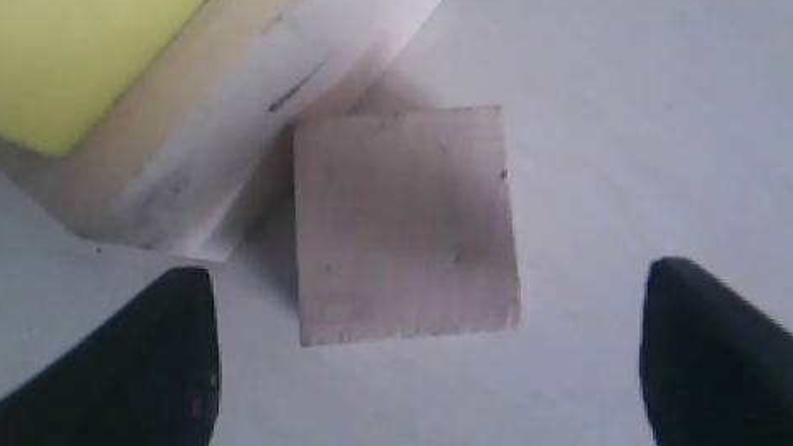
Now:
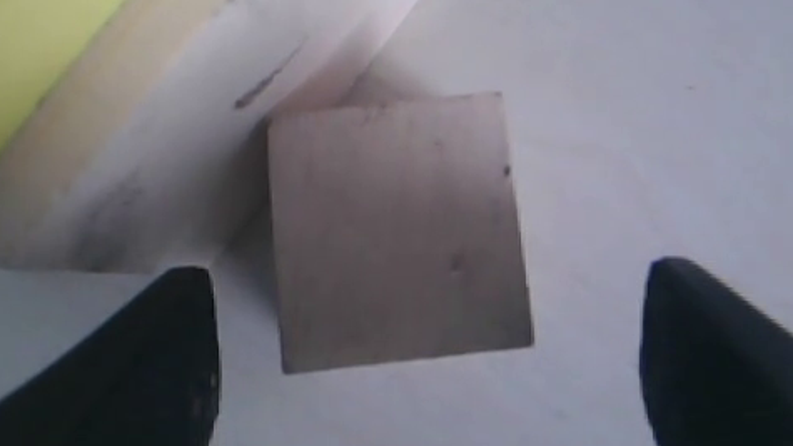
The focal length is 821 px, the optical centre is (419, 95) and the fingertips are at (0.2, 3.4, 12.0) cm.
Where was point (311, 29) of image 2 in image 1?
[336, 45]
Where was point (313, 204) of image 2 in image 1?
[331, 199]
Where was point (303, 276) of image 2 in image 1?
[320, 260]
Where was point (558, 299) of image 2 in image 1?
[547, 291]
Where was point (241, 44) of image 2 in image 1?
[280, 56]
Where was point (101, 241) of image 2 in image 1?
[152, 222]
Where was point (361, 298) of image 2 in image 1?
[372, 281]
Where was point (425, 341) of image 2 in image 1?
[426, 321]
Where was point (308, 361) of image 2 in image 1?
[323, 335]
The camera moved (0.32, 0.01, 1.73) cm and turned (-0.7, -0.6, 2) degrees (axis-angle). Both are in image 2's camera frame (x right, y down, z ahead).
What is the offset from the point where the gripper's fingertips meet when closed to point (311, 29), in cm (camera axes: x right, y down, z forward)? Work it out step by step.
In image 1: (336, 45)
Lens distortion: small
Corrected for the turn = (336, 45) rotated by (0.7, 0.6, -2) degrees = (343, 38)
Shift in x = 343 - 311 = 32 px
Pixels from centre = 343 - 419 = -76 px
Depth = (focal length * move right - pixels from centre * move ahead) / shift = (821 * 0.32 - (-76) * 1.73) / 32 = (262.72 - (-131.48)) / 32 = 394.2 / 32 = 12.3 cm
Right of the camera = (x - centre x) * depth / focal length = (311 - 419) * 12.3 / 821 = -1.6 cm
Down from the camera = (y - centre y) * depth / focal length = (29 - 95) * 12.3 / 821 = -1.0 cm
From the fingertips = (right, down, depth) - fingertips = (-1.6, -1.0, 12.3) - (0.2, 3.4, 12.0) = (-1.8, -4.4, 0.3) cm
Between the fingers? no
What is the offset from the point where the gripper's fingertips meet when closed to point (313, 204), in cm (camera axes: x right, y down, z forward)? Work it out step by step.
In image 1: (331, 199)
Lens distortion: small
Corrected for the turn = (331, 199) rotated by (0.7, 0.6, -2) degrees = (343, 192)
Shift in x = 343 - 313 = 30 px
Pixels from centre = 343 - 419 = -76 px
Depth = (focal length * move right - pixels from centre * move ahead) / shift = (821 * 0.32 - (-76) * 1.73) / 30 = (262.72 - (-131.48)) / 30 = 394.2 / 30 = 13.1 cm
Right of the camera = (x - centre x) * depth / focal length = (313 - 419) * 13.1 / 821 = -1.7 cm
Down from the camera = (y - centre y) * depth / focal length = (204 - 95) * 13.1 / 821 = 1.7 cm
From the fingertips = (right, down, depth) - fingertips = (-1.7, 1.7, 13.1) - (0.2, 3.4, 12.0) = (-1.9, -1.7, 1.1) cm
Between the fingers? no
